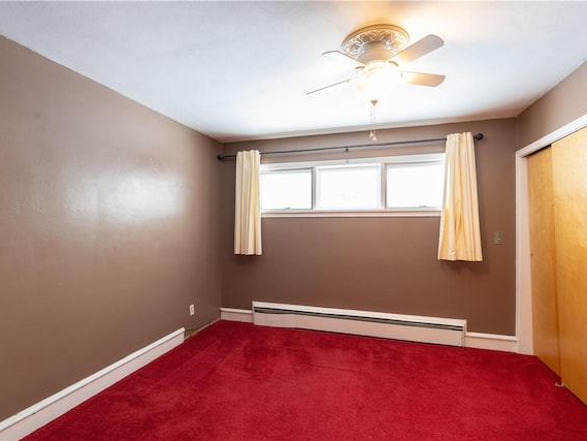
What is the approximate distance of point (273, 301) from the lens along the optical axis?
145 inches

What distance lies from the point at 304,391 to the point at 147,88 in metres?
2.65

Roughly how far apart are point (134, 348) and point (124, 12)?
2466mm

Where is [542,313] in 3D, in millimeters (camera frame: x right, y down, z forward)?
(2223, 831, 2671)

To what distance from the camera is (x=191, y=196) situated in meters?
3.32

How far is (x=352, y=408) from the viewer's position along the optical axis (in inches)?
80.3

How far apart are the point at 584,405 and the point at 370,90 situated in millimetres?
2583

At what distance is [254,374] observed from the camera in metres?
2.48

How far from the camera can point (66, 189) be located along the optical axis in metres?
2.02

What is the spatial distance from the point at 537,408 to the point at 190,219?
3.36 m

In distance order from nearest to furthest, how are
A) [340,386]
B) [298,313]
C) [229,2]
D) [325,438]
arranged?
[229,2], [325,438], [340,386], [298,313]

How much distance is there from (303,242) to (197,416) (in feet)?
6.86

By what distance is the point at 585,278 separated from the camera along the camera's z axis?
6.69ft

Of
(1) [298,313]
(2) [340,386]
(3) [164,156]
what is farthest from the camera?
(1) [298,313]

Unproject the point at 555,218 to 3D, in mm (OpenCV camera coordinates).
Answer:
(2110, -16, 2406)

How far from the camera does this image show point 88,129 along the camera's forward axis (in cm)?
218

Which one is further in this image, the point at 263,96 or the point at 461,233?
the point at 461,233

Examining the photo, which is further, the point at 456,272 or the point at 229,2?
the point at 456,272

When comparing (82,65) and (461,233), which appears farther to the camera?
(461,233)

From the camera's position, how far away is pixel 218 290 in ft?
12.6

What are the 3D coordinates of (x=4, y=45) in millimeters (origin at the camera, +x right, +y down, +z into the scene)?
(-1654, -998, 1680)

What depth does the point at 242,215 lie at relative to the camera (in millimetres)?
3655

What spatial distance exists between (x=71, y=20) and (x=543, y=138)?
3384 mm
